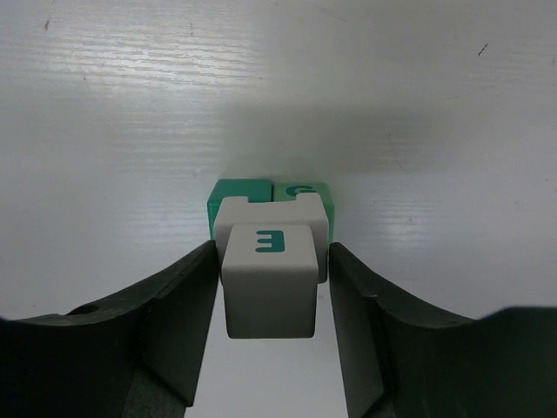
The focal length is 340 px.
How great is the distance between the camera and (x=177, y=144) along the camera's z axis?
176 mm

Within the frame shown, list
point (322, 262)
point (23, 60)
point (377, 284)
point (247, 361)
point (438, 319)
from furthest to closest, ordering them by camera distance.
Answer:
point (247, 361) → point (23, 60) → point (322, 262) → point (377, 284) → point (438, 319)

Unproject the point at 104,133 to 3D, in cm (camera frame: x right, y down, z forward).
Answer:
(-9.3, -3.7, 17.4)

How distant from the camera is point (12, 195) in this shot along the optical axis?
0.610 feet

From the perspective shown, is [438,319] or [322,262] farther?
[322,262]

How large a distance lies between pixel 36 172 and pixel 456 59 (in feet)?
0.730

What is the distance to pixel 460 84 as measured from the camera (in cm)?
16.7

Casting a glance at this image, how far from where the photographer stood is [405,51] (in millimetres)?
161

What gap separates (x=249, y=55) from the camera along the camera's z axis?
160mm

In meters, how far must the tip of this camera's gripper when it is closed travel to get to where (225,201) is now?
0.030

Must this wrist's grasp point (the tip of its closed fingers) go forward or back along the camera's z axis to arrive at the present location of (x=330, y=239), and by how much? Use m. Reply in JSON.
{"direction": "forward", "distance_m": 0.026}

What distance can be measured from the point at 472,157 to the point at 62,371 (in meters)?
0.194

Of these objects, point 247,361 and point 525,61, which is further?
point 247,361

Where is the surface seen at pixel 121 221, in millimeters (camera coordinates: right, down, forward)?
(-94, 9, 193)

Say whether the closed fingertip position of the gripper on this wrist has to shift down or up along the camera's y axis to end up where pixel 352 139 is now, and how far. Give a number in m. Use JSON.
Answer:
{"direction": "up", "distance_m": 0.054}

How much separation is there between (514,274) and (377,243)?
9.3 cm

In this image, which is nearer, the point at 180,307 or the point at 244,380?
the point at 180,307

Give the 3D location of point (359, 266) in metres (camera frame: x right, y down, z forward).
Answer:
(0.024, 0.020, 0.112)

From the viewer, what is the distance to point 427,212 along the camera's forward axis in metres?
0.195

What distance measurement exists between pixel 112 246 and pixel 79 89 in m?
0.088

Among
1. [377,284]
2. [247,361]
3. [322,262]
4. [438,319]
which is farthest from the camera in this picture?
[247,361]

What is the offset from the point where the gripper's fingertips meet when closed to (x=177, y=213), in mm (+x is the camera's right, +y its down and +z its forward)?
(-56, -15, 43)

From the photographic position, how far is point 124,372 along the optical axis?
0.066 m

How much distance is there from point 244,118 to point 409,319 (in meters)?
0.132

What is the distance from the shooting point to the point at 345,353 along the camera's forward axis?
10.9 centimetres

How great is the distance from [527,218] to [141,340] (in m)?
0.214

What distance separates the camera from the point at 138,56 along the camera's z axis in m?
0.159
